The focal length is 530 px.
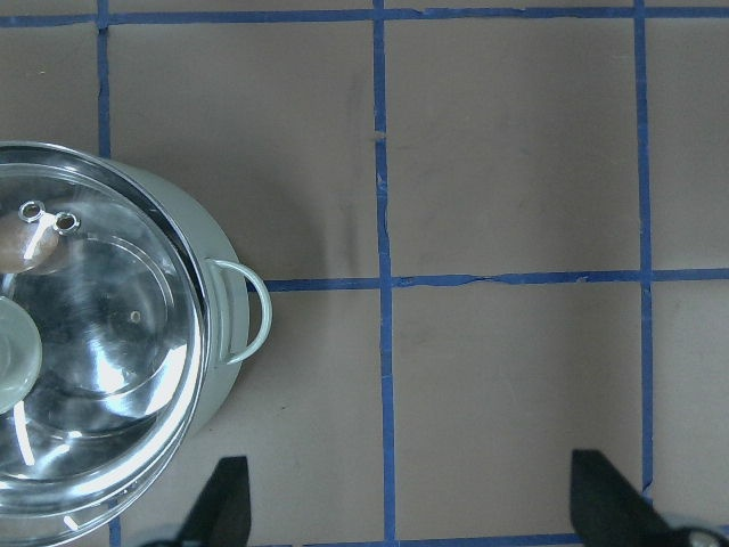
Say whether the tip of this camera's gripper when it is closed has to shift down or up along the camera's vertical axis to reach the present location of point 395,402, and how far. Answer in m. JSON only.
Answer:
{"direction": "down", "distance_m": 0.058}

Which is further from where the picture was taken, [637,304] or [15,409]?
[637,304]

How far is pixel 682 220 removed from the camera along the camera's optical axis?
479 millimetres

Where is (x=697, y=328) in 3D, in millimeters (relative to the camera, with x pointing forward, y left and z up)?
(482, -302, -50)

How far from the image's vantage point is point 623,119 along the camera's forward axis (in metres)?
0.476

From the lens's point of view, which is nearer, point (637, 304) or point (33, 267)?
point (33, 267)

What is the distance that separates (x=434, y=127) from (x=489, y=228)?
103 millimetres

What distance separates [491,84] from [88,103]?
35.5cm

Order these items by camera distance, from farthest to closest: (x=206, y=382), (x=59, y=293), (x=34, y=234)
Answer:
1. (x=59, y=293)
2. (x=34, y=234)
3. (x=206, y=382)

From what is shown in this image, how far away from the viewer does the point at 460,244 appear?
474mm

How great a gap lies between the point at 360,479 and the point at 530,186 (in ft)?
0.996

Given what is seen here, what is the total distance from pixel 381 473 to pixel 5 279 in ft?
1.162

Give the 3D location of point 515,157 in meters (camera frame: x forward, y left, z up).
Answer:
(0.474, -0.133, 0.103)

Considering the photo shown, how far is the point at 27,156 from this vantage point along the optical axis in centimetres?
34.3

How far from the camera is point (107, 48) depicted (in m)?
0.462

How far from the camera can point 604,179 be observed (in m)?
0.477

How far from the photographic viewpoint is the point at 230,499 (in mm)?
127

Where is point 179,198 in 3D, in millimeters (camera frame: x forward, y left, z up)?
(414, 146, 58)

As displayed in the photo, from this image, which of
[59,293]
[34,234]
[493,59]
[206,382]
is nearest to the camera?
[206,382]

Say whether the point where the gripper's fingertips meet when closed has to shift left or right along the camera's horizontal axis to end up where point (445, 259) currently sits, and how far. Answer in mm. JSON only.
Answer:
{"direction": "right", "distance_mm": 59}

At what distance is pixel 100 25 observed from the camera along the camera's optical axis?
46.2 cm

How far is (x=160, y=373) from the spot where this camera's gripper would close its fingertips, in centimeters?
31.5

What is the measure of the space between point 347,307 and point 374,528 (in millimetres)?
201

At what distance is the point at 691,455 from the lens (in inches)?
19.07

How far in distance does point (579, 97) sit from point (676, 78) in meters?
0.091

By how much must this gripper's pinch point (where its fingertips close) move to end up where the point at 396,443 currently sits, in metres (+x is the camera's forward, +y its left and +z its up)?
(0.316, -0.015, -0.095)

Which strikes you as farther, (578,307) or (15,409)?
(578,307)
